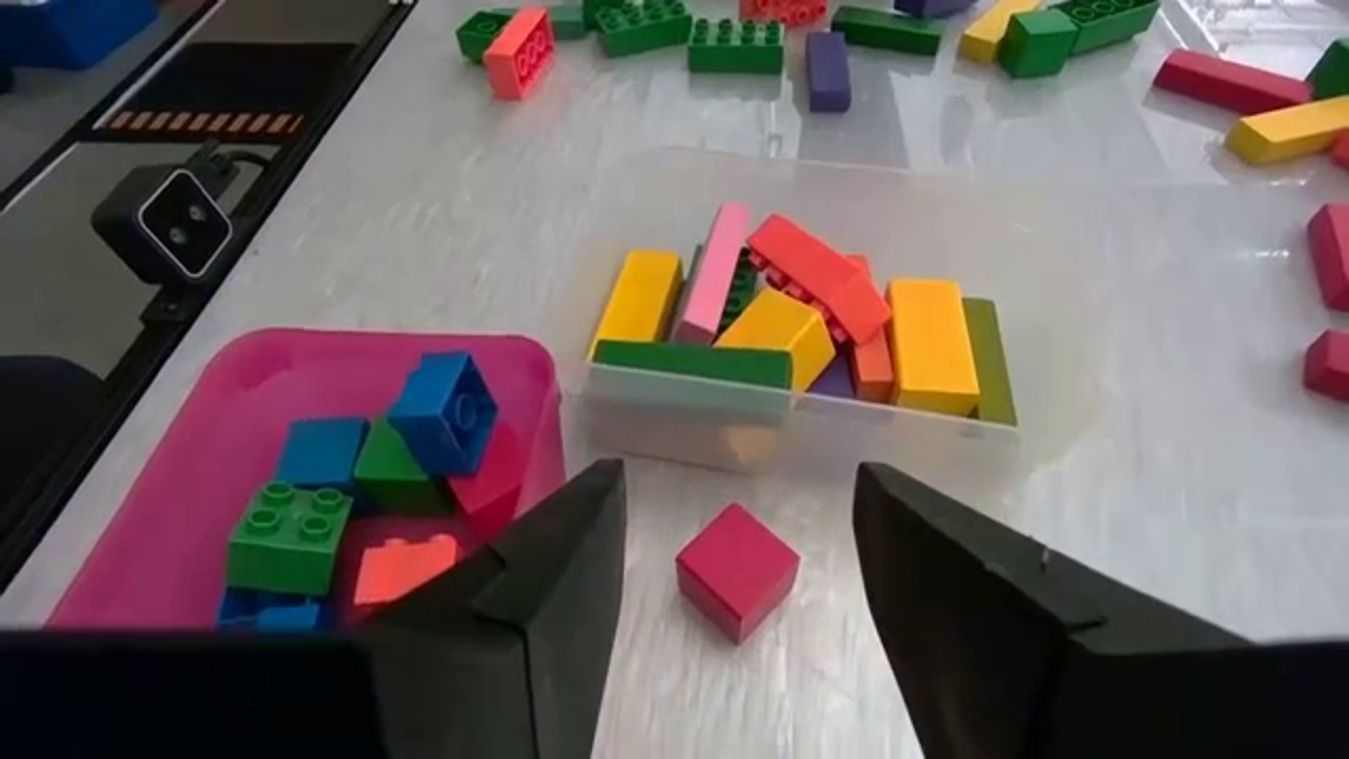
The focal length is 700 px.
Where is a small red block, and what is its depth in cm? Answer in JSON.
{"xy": [736, 570], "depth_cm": 22.9}
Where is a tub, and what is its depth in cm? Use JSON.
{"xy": [802, 412], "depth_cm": 23.4}
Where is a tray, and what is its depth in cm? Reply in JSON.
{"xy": [146, 536], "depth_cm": 21.5}
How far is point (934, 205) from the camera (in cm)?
30.3
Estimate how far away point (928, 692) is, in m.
0.086
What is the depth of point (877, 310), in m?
0.280
